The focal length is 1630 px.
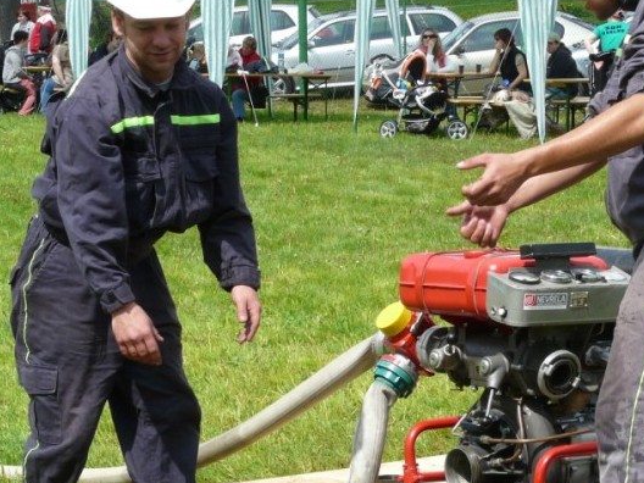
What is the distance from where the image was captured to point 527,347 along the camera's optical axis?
4.68 m

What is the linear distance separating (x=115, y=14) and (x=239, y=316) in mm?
952

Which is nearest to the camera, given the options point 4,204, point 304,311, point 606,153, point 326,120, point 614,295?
point 606,153

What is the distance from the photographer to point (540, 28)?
65.2 feet

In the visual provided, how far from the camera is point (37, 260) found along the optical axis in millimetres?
4724

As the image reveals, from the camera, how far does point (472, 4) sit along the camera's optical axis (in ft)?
173

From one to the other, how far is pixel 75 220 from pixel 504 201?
1.21 m

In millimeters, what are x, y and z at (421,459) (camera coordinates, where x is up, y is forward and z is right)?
(-886, 6639, 405)

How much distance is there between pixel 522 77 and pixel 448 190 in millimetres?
6467

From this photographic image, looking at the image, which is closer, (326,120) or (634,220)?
(634,220)

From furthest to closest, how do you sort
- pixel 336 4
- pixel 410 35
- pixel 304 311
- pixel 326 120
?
pixel 336 4, pixel 410 35, pixel 326 120, pixel 304 311

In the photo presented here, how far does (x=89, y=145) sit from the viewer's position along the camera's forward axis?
14.7 feet

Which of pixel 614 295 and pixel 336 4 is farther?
pixel 336 4

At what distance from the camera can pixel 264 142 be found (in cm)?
1970

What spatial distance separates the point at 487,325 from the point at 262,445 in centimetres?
256

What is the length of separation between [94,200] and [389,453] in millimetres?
2844

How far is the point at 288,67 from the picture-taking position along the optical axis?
29792 mm

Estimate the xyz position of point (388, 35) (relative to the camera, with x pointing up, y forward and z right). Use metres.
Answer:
(3.83, 30.22, 1.24)

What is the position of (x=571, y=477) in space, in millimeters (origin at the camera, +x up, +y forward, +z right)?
(-694, 4790, 734)

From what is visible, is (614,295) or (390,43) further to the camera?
(390,43)

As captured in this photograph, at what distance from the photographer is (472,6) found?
52109mm

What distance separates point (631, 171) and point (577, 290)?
0.55 meters

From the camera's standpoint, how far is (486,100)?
21.2 metres
